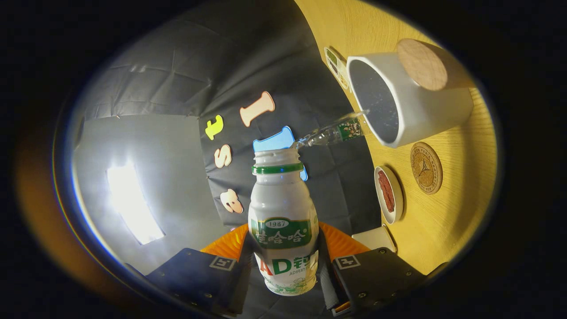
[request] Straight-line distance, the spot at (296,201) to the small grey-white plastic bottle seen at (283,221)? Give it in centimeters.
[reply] That's roughly 1.7cm.
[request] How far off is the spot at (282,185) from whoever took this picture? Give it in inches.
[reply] About 3.8in.
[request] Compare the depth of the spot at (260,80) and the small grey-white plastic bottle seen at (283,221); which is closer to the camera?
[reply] The small grey-white plastic bottle seen at (283,221) is nearer.
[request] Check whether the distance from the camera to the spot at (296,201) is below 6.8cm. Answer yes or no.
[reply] no
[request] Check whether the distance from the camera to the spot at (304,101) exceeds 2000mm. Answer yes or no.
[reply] no
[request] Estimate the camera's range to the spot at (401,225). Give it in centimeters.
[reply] Somewhere near 23.0cm.
